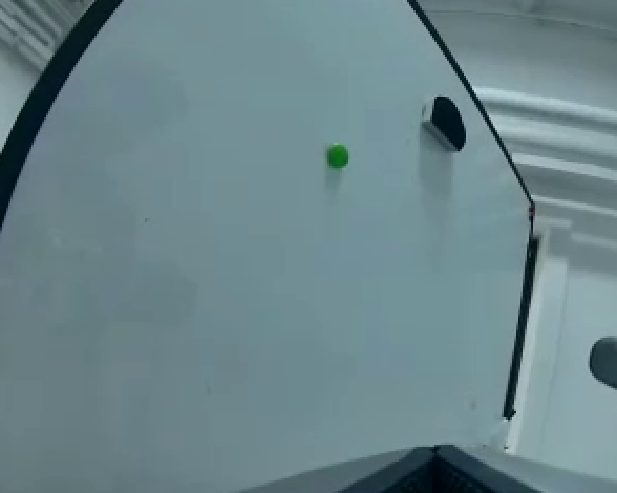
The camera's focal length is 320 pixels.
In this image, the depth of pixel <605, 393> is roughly 87.5 centimeters.
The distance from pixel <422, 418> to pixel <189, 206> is 53.8 centimeters.
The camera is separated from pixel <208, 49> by 31.0 centimeters.
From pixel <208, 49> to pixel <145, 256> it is 20.6 centimeters.
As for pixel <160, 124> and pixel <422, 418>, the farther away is pixel <422, 418>.
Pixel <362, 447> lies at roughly 43.0 centimeters from the camera.
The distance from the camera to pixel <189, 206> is 30.7 centimeters.
